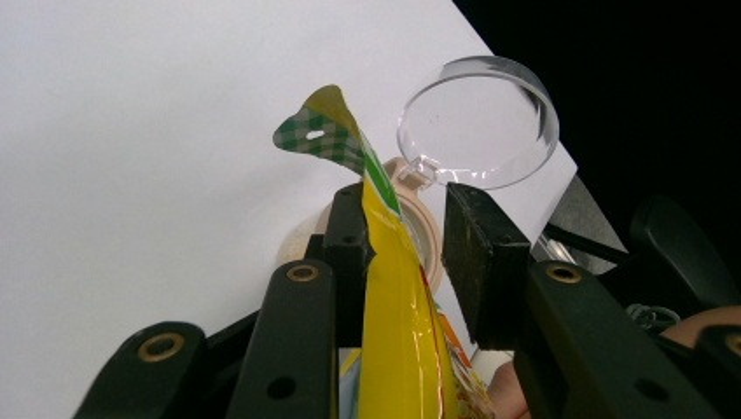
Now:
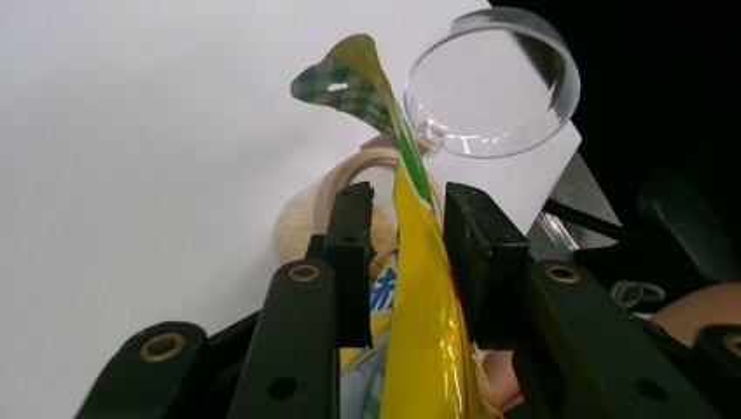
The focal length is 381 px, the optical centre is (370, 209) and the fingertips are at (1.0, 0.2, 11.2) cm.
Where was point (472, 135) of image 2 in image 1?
[463, 168]
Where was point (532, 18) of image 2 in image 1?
[511, 65]
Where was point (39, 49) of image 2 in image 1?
[62, 92]
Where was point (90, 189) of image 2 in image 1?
[102, 221]
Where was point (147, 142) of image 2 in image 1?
[158, 175]
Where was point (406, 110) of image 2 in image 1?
[399, 147]
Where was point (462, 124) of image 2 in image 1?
[453, 158]
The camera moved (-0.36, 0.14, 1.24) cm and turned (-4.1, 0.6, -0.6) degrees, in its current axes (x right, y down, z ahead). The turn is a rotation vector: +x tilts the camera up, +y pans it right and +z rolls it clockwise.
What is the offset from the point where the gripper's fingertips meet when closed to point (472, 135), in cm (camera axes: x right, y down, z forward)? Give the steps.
Match in image 1: (463, 168)
Lens distortion: small
Corrected for the turn = (463, 168) rotated by (4.1, -0.6, 0.6) degrees = (460, 141)
Shift in x = 460 − 472 = -12 px
Pixels from centre = 460 − 370 = 90 px
Depth = (focal length × move right − pixels from centre × move ahead) ÷ shift = (381 × (-0.36) − 90 × 1.24) ÷ (-12) = (-137.16 − 111.6) ÷ (-12) = -248.76 ÷ (-12) = 20.7 cm
Right of the camera = (x − centre x) × depth ÷ focal length = (472 − 370) × 20.7 ÷ 381 = 5.5 cm
Down from the camera = (y − centre y) × depth ÷ focal length = (135 − 209) × 20.7 ÷ 381 = -4.0 cm
From the fingertips = (right, down, depth) − fingertips = (5.5, -4.0, 20.7) − (1.0, 0.2, 11.2) = (4.5, -4.2, 9.5) cm
Between the fingers? no
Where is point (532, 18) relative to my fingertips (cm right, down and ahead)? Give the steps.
Match in image 1: (511, 65)
Lens distortion: small
Corrected for the turn = (511, 65) rotated by (4.1, -0.6, 0.6) degrees = (512, 35)
Shift in x = 512 − 532 = -20 px
Pixels from centre = 512 − 370 = 142 px
Depth = (focal length × move right − pixels from centre × move ahead) ÷ shift = (381 × (-0.36) − 142 × 1.24) ÷ (-20) = (-137.16 − 176.08) ÷ (-20) = -313.24 ÷ (-20) = 15.7 cm
Right of the camera = (x − centre x) × depth ÷ focal length = (532 − 370) × 15.7 ÷ 381 = 6.7 cm
Down from the camera = (y − centre y) × depth ÷ focal length = (18 − 209) × 15.7 ÷ 381 = -7.9 cm
From the fingertips = (right, down, depth) − fingertips = (6.7, -7.9, 15.7) − (1.0, 0.2, 11.2) = (5.7, -8.1, 4.5) cm
Between the fingers? no
